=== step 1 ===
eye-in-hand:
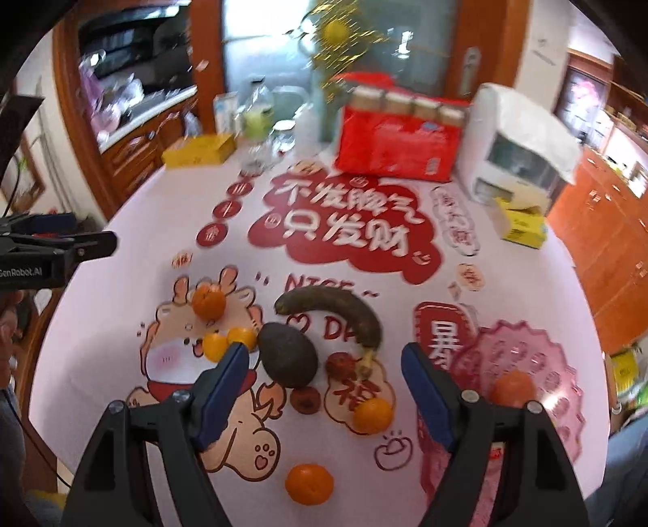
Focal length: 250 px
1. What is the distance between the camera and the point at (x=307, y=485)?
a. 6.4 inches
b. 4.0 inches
a.
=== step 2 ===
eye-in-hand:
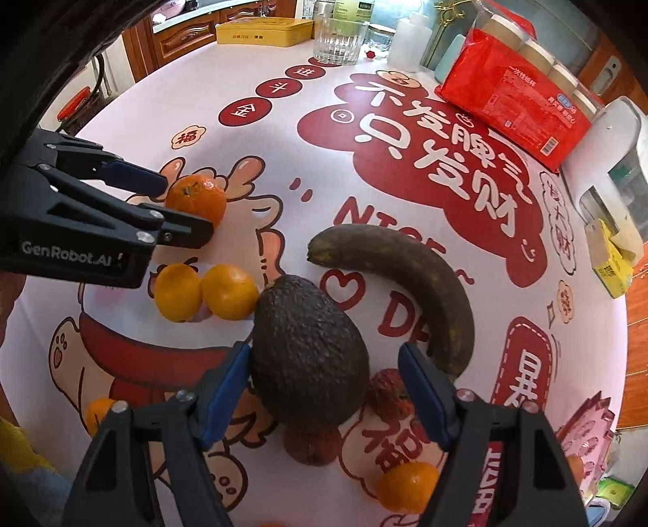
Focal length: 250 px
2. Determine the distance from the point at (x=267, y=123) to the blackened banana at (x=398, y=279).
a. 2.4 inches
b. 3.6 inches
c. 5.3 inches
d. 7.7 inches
d.
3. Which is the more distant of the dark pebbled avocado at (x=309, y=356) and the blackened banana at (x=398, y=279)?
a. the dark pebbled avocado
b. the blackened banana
b.
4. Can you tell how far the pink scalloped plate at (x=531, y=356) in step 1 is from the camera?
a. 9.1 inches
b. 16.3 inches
a.
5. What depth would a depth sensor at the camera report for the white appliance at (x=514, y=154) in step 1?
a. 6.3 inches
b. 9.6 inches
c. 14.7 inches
c.
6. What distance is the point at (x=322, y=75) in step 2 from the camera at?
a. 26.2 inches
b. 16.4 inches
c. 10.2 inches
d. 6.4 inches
c.
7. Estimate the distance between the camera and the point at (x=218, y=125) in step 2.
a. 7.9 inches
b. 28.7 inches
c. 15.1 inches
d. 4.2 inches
a.
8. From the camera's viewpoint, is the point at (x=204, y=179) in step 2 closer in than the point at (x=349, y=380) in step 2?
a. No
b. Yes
a.
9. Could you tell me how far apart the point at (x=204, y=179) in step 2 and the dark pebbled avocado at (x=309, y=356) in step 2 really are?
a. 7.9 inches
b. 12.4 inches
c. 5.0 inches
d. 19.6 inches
c.
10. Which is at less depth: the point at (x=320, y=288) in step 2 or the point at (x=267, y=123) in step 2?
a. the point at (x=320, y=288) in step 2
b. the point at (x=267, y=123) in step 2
a.
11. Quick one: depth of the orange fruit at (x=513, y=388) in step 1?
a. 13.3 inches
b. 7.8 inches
b.
